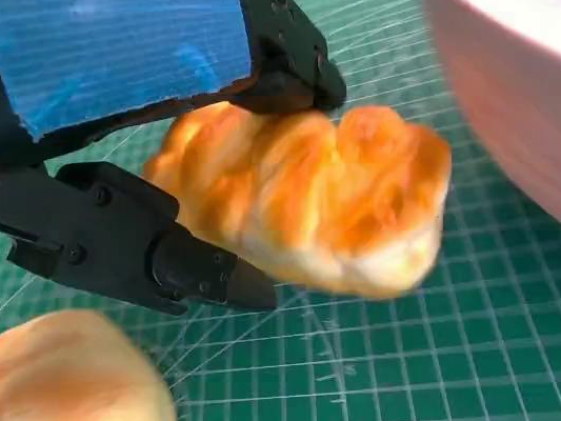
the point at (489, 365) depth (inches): 5.0
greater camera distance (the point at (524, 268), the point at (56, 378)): point at (524, 268)
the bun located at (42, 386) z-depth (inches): 4.3
